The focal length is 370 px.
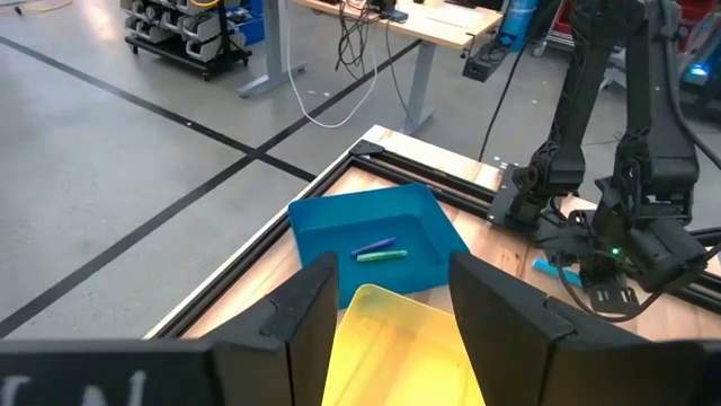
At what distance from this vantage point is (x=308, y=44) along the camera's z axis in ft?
11.713

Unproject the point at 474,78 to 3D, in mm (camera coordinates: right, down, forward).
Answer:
(585, -672, 1910)

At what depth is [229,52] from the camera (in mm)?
3001

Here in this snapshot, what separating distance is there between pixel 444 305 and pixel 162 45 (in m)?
3.289

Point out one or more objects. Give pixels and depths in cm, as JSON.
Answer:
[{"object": "purple marker", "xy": [379, 245], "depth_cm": 62.8}]

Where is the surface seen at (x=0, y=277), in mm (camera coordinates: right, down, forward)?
(-1485, 293, 1479)

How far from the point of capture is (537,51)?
158.39 inches

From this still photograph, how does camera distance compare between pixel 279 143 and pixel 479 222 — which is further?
pixel 279 143

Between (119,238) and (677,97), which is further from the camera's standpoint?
(119,238)

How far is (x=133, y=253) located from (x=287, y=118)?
1.372 meters

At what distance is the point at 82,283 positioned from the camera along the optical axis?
1496 millimetres

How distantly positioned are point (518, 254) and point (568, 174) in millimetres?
163

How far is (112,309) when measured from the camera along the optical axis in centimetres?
142.4

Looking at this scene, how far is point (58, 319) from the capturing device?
4.510ft

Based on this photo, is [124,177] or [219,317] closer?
[219,317]

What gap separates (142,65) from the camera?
9.691ft

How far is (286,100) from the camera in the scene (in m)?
2.788

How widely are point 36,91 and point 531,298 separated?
3.466 meters
